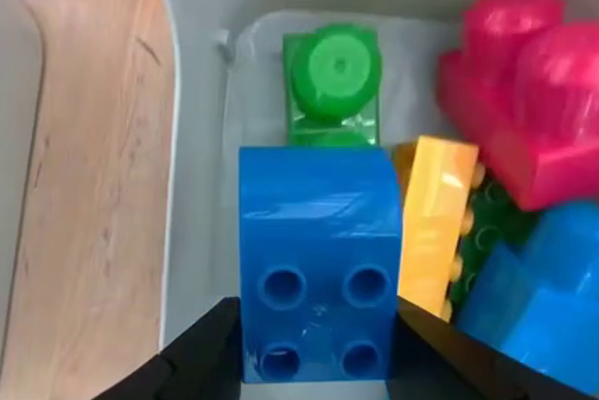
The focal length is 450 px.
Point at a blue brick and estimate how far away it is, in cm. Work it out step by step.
Location: (321, 213)
Opposite edges: (320, 149), (320, 379)
Apparent size = 379 - 149 = 230 px
True size ≈ 4.9 cm
Depth = focal length * true size / apparent size = 450 * 4.9 / 230 = 9.6 cm
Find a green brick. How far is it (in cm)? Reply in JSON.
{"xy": [336, 50], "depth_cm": 12.9}
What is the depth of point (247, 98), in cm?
17.2
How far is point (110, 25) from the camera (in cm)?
17.3
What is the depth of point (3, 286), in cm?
18.0
